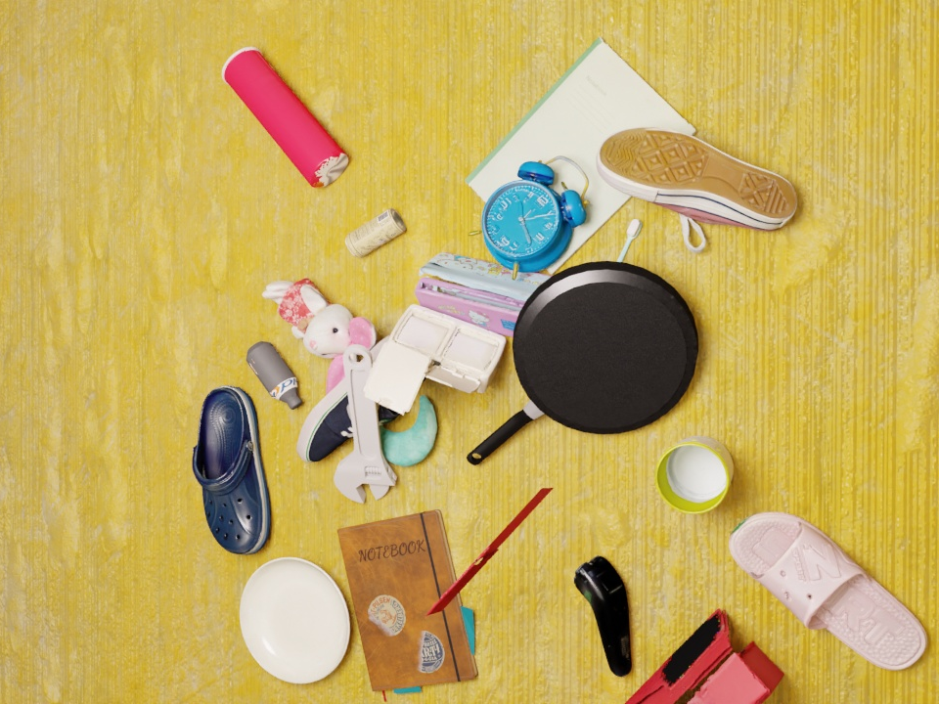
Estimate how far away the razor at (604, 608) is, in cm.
114.2
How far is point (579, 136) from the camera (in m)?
1.159
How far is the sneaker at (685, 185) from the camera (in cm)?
107.6
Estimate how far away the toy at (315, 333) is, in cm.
126.5
